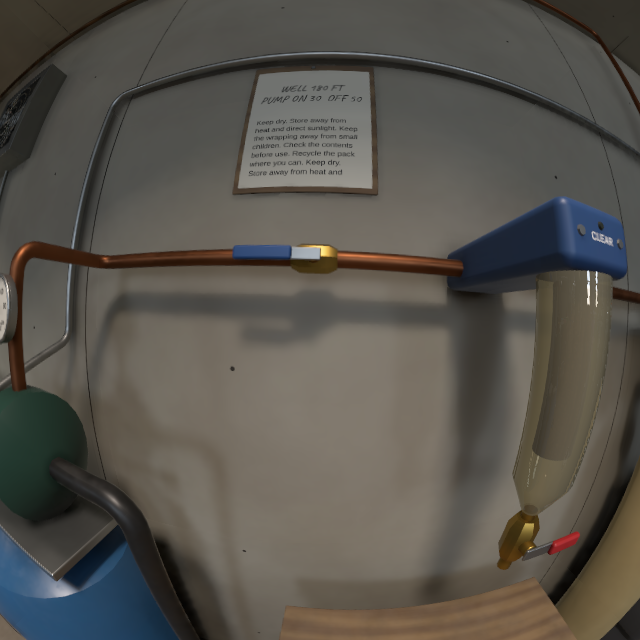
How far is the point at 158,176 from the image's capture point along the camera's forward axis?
0.441 metres

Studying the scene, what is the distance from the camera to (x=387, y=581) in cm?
43.6

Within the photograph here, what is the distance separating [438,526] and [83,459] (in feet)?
2.093

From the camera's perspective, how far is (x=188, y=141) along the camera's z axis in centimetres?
43.6

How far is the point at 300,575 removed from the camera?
44.7cm

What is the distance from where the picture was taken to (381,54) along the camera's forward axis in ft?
1.244

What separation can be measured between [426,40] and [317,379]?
78.1 centimetres

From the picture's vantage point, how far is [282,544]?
44.7 centimetres

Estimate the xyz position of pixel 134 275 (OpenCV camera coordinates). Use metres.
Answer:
(-0.346, -0.083, 0.449)

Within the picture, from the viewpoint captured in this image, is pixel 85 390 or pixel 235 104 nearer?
pixel 235 104

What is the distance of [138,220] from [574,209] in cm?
63.0

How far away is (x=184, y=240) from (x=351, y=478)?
500 millimetres

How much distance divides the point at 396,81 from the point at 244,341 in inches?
22.51

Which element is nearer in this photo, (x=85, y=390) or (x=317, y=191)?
(x=317, y=191)

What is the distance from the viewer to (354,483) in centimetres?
43.4

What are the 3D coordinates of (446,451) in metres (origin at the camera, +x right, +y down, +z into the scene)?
(0.218, 0.227, 0.422)

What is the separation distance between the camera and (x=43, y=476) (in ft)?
0.613

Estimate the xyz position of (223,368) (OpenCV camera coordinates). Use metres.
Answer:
(-0.157, 0.079, 0.441)

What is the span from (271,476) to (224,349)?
9.33 inches

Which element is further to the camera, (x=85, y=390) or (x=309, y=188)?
(x=85, y=390)

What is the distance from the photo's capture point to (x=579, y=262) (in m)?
0.149
